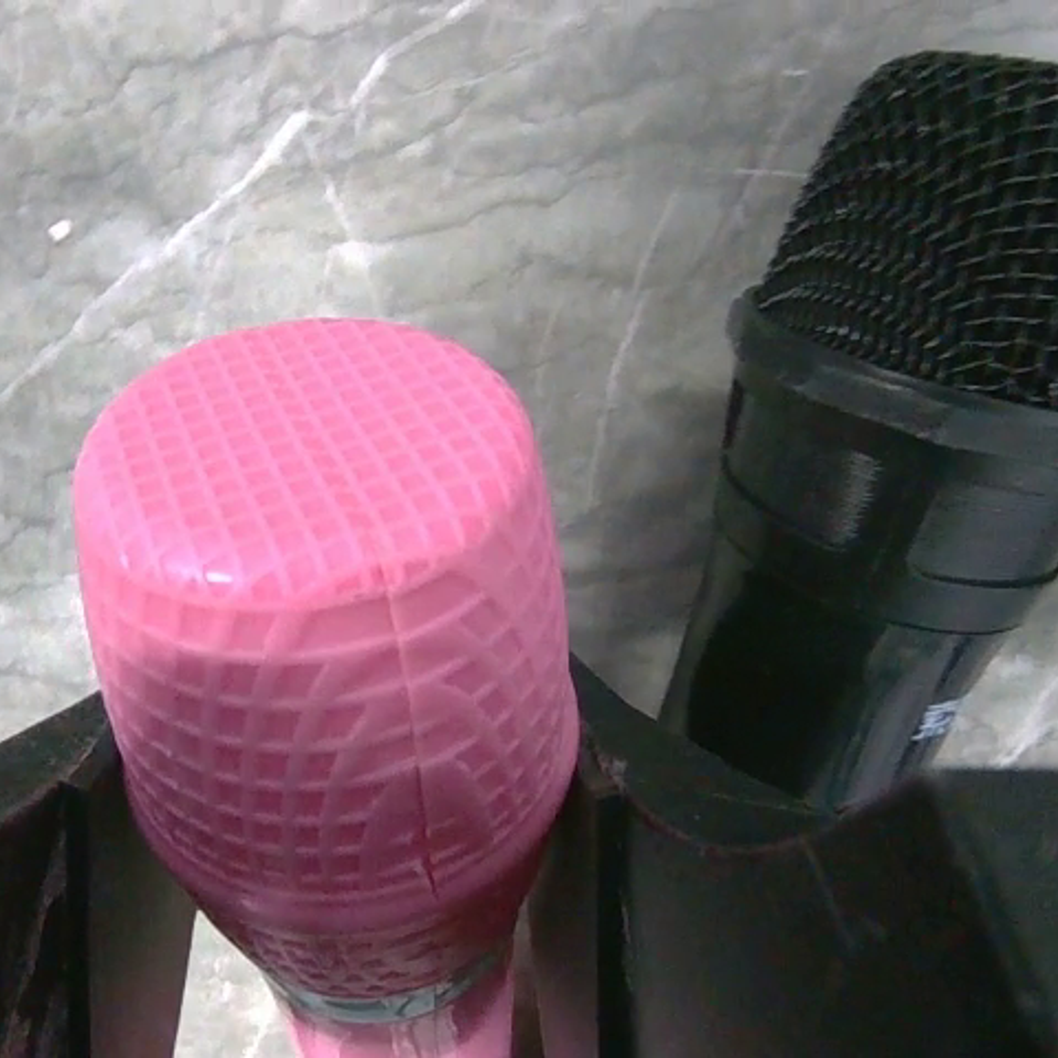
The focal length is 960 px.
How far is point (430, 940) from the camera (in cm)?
10.2
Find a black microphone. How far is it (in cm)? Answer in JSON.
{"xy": [973, 318], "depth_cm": 9.4}
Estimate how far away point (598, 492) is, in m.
0.156
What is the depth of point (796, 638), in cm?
11.8
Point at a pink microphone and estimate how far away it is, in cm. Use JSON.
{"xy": [325, 600], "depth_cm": 7.9}
